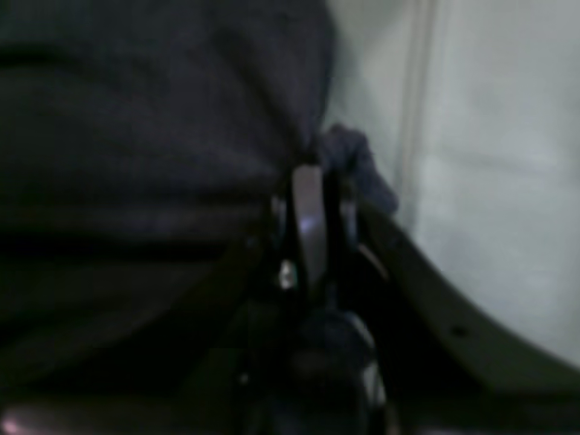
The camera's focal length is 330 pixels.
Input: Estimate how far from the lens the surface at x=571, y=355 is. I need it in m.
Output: around 0.132 m
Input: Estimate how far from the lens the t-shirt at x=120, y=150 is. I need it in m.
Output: around 0.172 m
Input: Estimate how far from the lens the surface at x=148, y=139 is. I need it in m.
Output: around 0.171 m
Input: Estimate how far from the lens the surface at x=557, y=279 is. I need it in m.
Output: around 0.138 m
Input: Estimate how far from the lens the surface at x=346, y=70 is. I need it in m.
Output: around 0.169 m
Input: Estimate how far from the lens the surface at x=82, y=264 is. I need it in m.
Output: around 0.166 m
